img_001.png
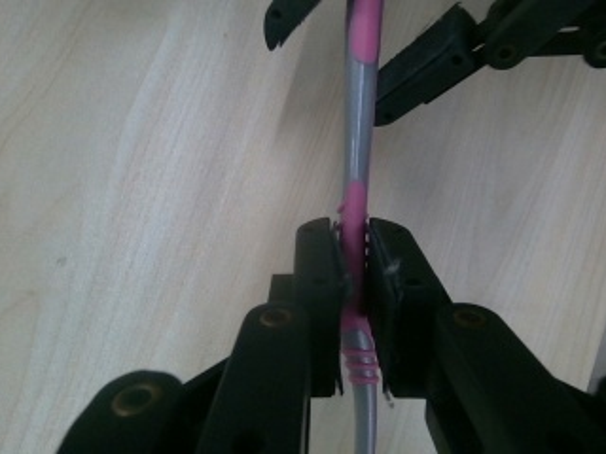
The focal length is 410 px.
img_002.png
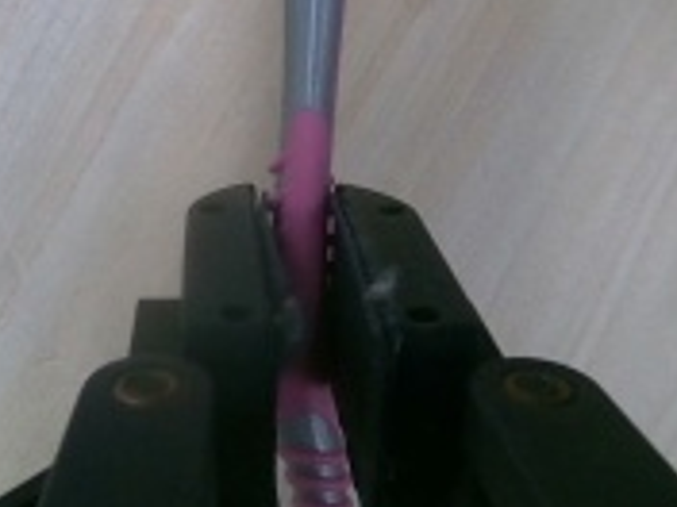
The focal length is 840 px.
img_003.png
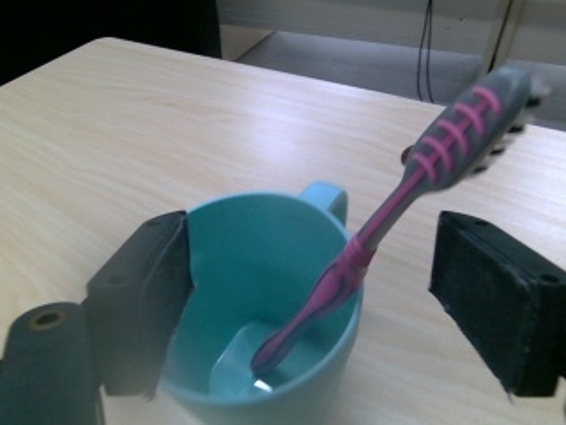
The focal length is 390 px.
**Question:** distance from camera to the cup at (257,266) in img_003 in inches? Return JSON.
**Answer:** {"estimate_in": 7.6}

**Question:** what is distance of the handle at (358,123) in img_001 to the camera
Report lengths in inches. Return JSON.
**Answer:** {"estimate_in": 3.5}

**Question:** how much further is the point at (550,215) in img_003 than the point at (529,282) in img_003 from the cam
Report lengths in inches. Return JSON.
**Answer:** {"estimate_in": 8.0}

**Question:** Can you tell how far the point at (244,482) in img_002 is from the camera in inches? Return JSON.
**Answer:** {"estimate_in": 3.0}

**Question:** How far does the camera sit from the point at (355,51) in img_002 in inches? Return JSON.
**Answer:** {"estimate_in": 6.4}

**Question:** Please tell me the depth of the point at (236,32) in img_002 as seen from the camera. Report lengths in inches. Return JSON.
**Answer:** {"estimate_in": 6.2}

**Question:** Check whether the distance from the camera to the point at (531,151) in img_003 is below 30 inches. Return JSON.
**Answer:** {"estimate": true}

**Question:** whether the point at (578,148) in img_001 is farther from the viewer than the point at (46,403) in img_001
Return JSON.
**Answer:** {"estimate": true}

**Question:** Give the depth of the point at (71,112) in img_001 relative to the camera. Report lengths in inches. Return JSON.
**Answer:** {"estimate_in": 6.1}

